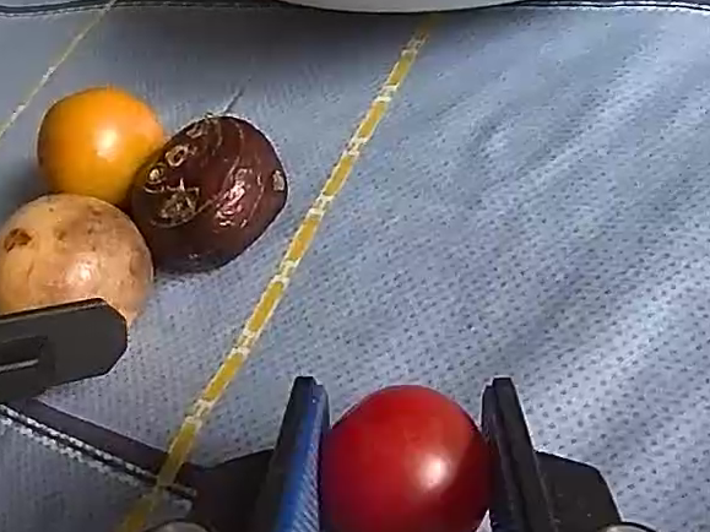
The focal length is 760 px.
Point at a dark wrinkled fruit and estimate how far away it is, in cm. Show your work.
Position in the image: (206, 196)
Edge pixels: (150, 252), (265, 136)
Span in pixels = √((265 - 150)² + (252 - 136)²) = 163 px
True span ≈ 4.1 cm
Distance from the camera = focal length · true span / span in pixels = 760 · 4.1 / 163 = 19.1 cm
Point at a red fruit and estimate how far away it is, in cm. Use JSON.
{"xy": [404, 467], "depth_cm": 10.2}
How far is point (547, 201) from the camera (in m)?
0.174
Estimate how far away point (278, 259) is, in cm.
18.5
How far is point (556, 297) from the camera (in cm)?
15.7
